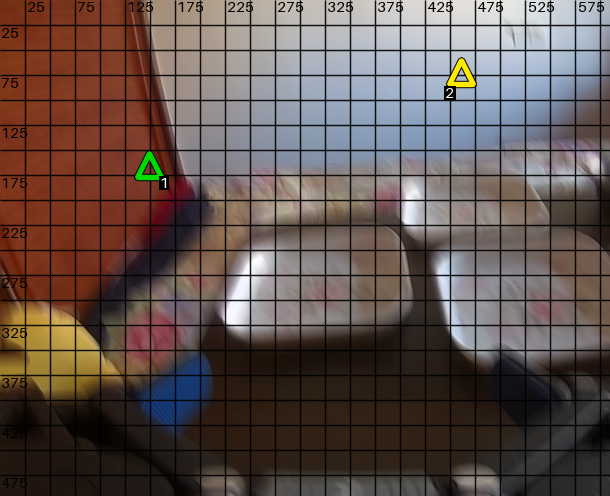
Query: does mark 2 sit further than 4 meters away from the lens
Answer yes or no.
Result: No.
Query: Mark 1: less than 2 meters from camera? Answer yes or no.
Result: Yes.
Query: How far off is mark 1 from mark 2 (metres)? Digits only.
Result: 1.48
